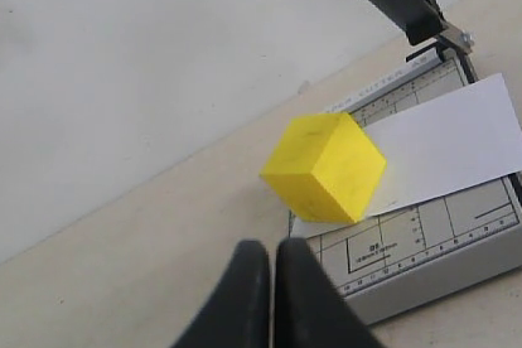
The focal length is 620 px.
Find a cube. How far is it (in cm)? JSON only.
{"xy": [325, 168], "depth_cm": 44.2}
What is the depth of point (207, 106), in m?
0.772
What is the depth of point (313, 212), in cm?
47.9
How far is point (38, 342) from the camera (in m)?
0.728
